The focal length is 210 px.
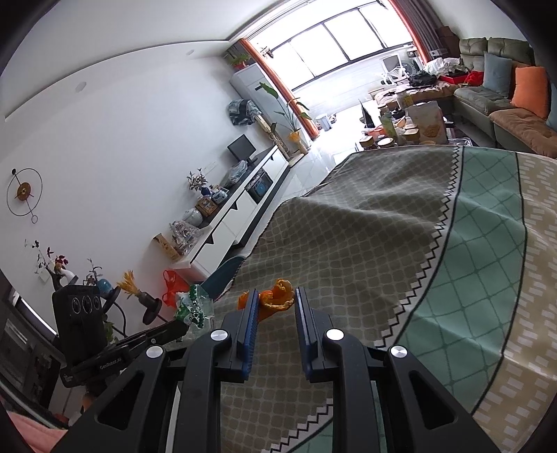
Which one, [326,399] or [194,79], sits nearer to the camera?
[326,399]

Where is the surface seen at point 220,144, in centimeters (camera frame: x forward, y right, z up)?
(237.1, -66.7, 116.4)

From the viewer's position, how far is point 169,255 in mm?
1661

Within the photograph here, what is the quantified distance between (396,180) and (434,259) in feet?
0.422

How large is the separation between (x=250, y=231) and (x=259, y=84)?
7.494ft

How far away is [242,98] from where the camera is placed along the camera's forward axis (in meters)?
2.800

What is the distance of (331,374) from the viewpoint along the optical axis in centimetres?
6.5

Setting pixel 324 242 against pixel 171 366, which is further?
pixel 324 242

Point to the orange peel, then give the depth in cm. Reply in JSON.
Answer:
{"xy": [280, 298], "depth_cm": 12.8}

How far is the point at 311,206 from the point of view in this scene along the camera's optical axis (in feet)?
0.863

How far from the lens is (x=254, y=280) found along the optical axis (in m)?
0.263

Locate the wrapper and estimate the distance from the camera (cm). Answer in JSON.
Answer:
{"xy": [191, 307], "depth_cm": 19.2}

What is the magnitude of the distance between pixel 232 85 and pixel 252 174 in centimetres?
185.4

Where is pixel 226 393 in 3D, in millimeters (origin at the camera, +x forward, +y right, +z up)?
(164, -47, -148)

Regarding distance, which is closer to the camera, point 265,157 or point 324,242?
point 324,242

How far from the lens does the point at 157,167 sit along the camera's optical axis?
1719mm

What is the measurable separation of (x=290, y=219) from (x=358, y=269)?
127 mm

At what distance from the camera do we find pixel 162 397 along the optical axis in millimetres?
50

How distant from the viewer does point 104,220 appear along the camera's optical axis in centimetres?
129.8

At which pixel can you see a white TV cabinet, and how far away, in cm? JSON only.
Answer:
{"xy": [240, 208], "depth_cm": 201.4}
